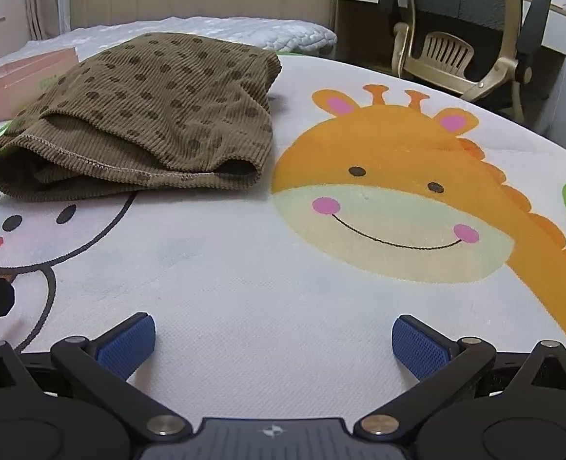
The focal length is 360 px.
Report the depth difference of pixel column 167, row 99 with respect to pixel column 65, row 321.
approximately 12.2 centimeters

how far is pixel column 167, row 99 from pixel column 372, row 380 in real life
approximately 25.8 centimeters

How far would I have to move to get from pixel column 488, row 31 to pixel column 249, row 25 in a straight line?
approximately 74.2 centimeters

Estimate how far from the lens pixel column 229, row 332 is.
approximately 16.4 centimeters

